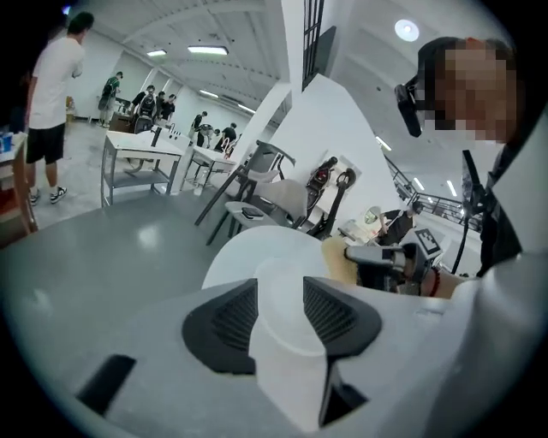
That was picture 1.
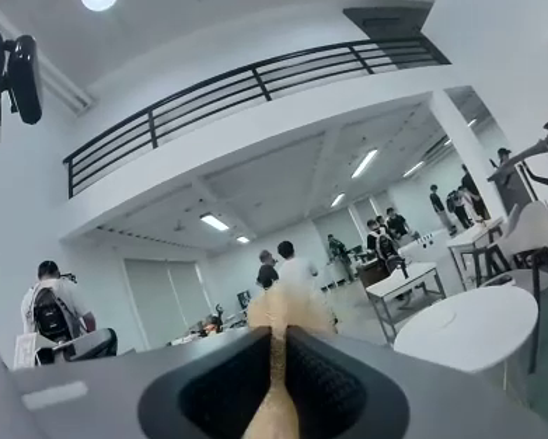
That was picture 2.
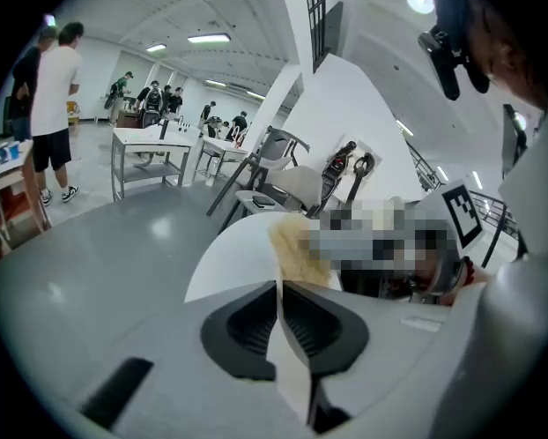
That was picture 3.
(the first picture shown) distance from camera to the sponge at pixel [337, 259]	21 centimeters
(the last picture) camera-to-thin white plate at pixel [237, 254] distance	18 centimeters
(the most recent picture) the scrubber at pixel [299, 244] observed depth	13 centimeters
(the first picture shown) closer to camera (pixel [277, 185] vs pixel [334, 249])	pixel [334, 249]
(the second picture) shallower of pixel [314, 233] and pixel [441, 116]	pixel [441, 116]
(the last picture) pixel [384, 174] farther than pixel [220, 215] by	125 centimeters
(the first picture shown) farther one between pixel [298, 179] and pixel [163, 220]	pixel [298, 179]
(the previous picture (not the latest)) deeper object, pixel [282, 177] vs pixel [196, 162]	pixel [282, 177]
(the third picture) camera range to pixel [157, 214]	90 centimeters
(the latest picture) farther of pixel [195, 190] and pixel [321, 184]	pixel [195, 190]
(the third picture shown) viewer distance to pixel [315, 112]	250 centimeters
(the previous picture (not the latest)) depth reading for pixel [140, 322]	307 centimeters
